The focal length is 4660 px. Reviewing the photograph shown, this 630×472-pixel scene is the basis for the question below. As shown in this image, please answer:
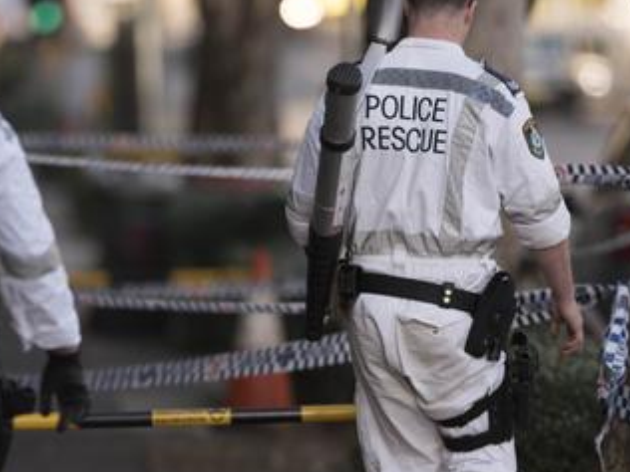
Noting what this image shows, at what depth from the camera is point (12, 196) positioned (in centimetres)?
1098

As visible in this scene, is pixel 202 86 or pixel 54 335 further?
pixel 202 86

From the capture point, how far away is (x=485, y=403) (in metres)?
13.0

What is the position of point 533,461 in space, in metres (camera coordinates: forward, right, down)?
(15.25, 0.71, 0.74)

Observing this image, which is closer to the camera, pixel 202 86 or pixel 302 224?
pixel 302 224

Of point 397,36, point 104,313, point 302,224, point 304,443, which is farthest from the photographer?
point 104,313

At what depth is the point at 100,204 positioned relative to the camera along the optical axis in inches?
2185

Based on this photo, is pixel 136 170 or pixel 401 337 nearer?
pixel 401 337

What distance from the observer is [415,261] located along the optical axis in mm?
12786

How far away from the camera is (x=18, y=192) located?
11000 mm

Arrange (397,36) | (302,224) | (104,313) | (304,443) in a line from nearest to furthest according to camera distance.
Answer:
1. (302,224)
2. (397,36)
3. (304,443)
4. (104,313)

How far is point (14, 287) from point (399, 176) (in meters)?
1.96

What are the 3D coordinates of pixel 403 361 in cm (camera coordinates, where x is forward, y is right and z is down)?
(1278, 24, 34)

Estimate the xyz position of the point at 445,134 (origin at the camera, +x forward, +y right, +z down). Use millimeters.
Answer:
(12734, 356, -277)

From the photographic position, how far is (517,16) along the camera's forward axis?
20095 mm

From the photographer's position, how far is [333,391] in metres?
21.6

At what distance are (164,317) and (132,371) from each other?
20.0 m

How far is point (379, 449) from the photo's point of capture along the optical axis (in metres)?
13.2

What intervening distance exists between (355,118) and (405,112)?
0.47 feet

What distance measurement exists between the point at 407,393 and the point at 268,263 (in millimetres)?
17147

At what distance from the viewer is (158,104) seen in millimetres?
68108

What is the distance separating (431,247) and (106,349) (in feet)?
78.7

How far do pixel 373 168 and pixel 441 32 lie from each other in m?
0.44
